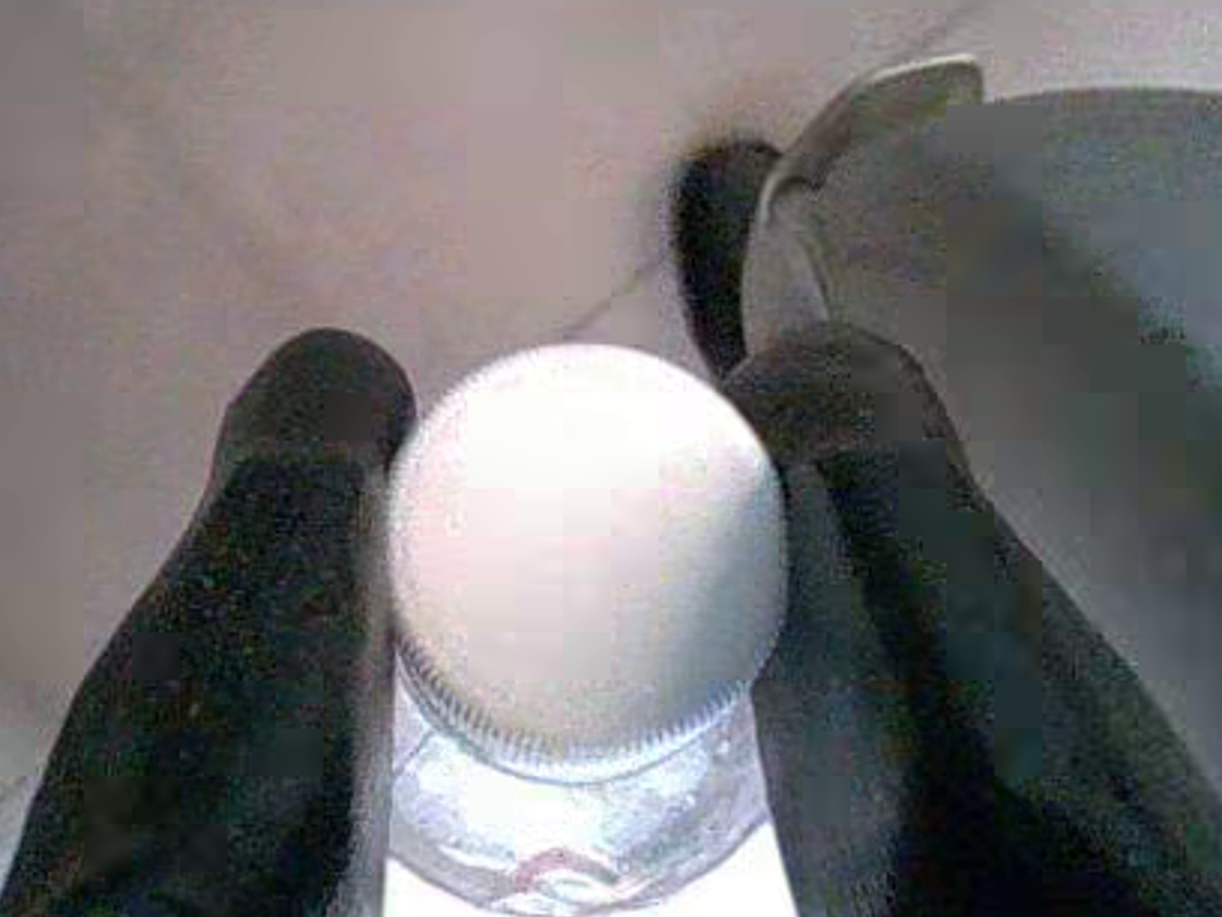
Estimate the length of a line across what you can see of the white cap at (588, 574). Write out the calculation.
True size ~ 2.9 cm
Opposite edges: (588, 346), (588, 777)
Apparent size = 777 - 346 = 431 px
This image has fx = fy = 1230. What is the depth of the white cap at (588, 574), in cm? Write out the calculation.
Distance = focal length * true size / apparent size = 1230 * 2.9 / 431 = 8.3 cm
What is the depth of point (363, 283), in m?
0.603
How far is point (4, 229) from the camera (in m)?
0.622
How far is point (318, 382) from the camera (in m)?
0.092
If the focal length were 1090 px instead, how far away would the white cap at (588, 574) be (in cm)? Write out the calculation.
Distance = focal length * true size / apparent size = 1090 * 2.9 / 431 = 7.3 cm
